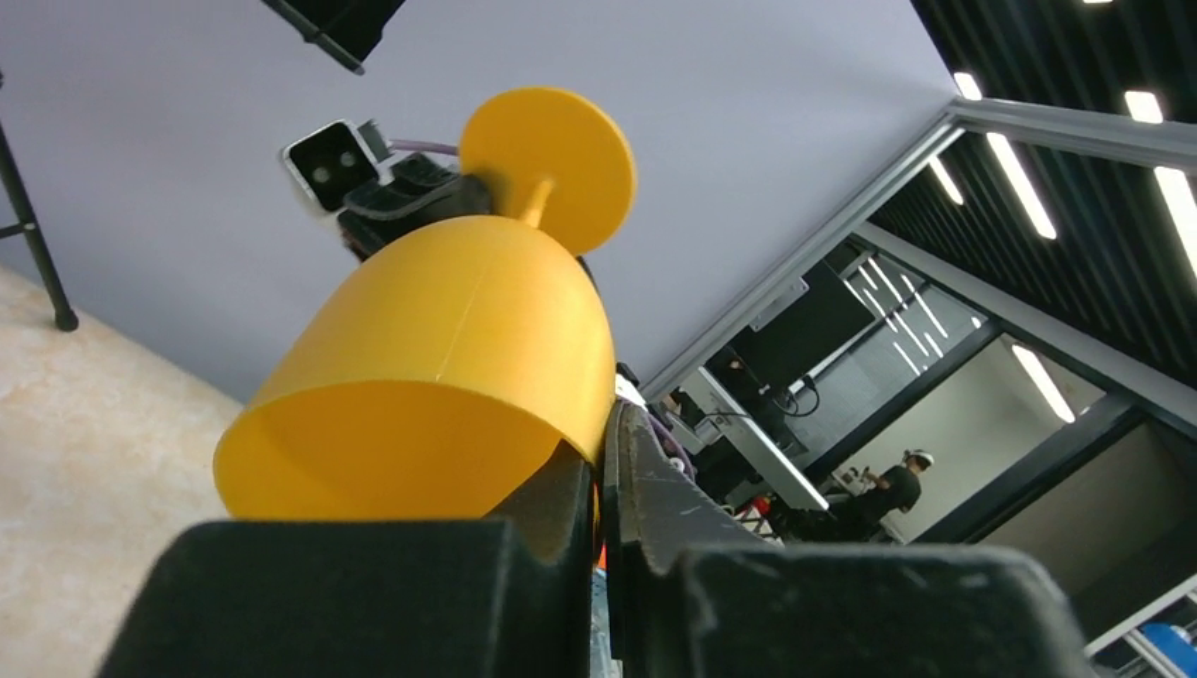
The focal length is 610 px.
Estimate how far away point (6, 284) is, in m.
0.632
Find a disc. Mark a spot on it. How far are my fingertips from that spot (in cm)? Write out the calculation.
Where the fingertips would meet: at (608, 418), depth ≈ 14.9 cm
Disc: at (538, 134), depth ≈ 24.5 cm
Forward = object depth - fingertip depth = 24.5 - 14.9 = 9.6 cm
Right of the fingertips ≈ -2.8 cm
Down from the fingertips ≈ -10.1 cm
Total distance = √(forward² + right² + down²) = √(9.6² + (-2.8)² + (-10.1)²) = 14.2 cm
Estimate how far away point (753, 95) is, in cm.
76.3
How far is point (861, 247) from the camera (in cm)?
533.2
